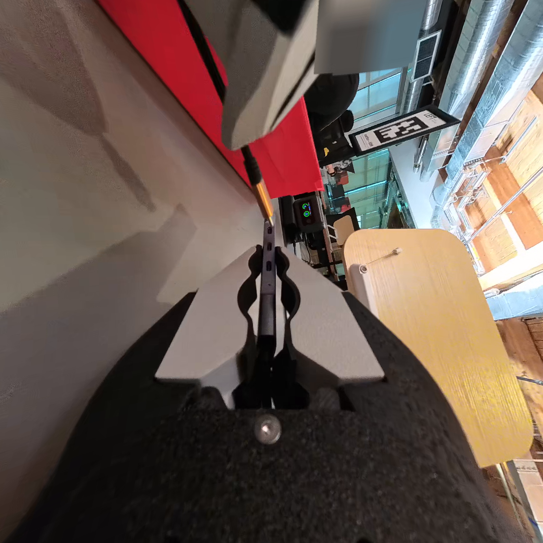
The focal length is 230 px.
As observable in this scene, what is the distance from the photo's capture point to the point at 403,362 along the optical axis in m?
0.067

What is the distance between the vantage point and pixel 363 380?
0.063m

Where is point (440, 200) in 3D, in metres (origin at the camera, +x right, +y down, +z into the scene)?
(3.354, -1.403, 4.529)

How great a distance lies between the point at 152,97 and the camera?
0.172 meters

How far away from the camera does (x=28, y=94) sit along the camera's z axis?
0.096m

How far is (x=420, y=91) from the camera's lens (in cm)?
460.1

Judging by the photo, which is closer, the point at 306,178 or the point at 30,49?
the point at 30,49

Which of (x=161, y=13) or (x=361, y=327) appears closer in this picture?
(x=361, y=327)

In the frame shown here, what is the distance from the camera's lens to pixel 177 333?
3.01 inches

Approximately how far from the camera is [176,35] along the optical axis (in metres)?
0.158

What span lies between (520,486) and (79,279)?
6.168 m

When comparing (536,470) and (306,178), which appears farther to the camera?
(536,470)

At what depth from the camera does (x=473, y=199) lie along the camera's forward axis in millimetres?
4224

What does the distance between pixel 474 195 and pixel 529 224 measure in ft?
4.306

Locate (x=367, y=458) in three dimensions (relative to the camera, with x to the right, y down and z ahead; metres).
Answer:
(0.019, 0.037, 0.045)

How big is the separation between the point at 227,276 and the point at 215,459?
6.9 centimetres

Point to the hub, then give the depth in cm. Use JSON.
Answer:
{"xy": [269, 258], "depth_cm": 13.3}
